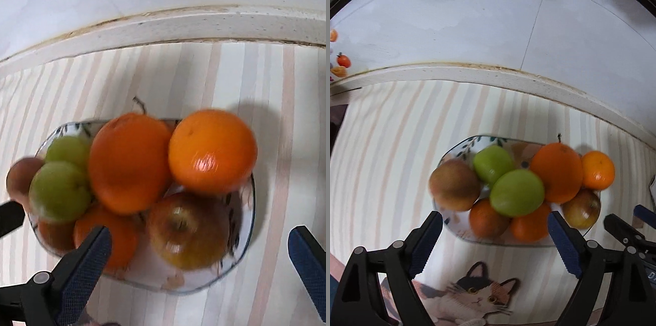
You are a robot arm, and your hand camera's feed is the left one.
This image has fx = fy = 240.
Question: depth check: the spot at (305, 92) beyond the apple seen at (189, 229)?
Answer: Yes

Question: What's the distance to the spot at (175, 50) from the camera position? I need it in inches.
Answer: 10.6

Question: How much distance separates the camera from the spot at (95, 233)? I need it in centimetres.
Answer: 10.5

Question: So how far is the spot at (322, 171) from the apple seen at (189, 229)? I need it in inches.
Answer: 5.3

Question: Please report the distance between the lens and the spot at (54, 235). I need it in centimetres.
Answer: 21.1

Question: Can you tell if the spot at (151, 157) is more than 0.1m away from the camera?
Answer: Yes

